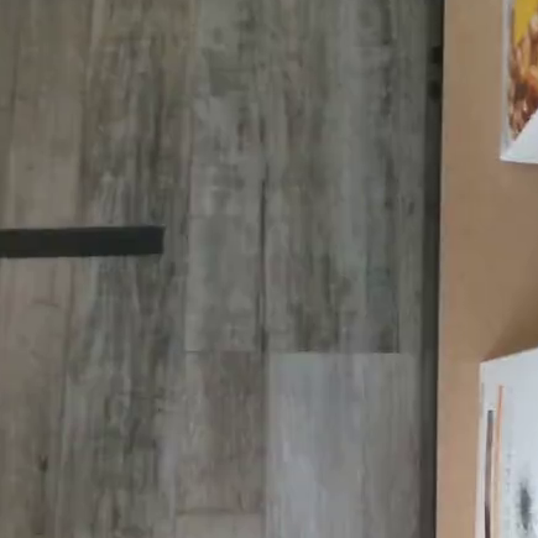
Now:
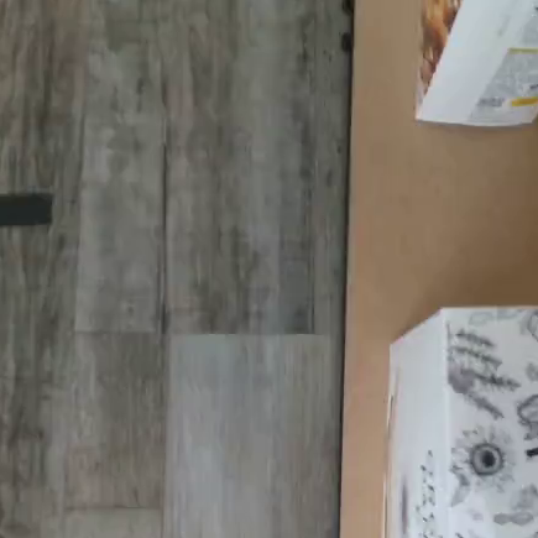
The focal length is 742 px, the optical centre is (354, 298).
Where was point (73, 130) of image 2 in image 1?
[181, 168]
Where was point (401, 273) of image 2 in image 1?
[489, 299]
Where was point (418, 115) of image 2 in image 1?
[503, 156]
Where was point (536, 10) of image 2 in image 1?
out of view
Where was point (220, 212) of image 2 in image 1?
[313, 241]
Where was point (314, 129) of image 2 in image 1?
[397, 165]
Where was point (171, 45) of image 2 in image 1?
[267, 90]
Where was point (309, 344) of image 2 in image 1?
[395, 362]
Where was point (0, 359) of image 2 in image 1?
[117, 375]
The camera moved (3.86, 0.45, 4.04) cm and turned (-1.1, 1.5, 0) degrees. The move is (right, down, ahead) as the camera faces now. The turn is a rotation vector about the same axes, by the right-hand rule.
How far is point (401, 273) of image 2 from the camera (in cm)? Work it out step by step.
Same point in image 1: (489, 299)
Lens distortion: small
With the camera's turn undone = (489, 299) rotated by (1.1, -1.5, 0) degrees = (469, 285)
Shift in x = 469 - 401 = 68 px
Pixels from centre = 469 - 354 = 115 px
Depth = (focal length · move right - pixels from centre · move ahead) / shift = (742 · 3.86 - 115 · 4.04) / 68 = (2864.12 - 464.6) / 68 = 2399.52 / 68 = 35.3 cm
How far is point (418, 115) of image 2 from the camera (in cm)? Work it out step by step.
Same point in image 1: (503, 156)
Lens distortion: small
With the camera's turn undone = (503, 156) rotated by (1.1, -1.5, 0) degrees = (483, 142)
Shift in x = 483 - 418 = 65 px
Pixels from centre = 483 - 354 = 129 px
Depth = (focal length · move right - pixels from centre · move ahead) / shift = (742 · 3.86 - 129 · 4.04) / 65 = (2864.12 - 521.16) / 65 = 2342.96 / 65 = 36.0 cm
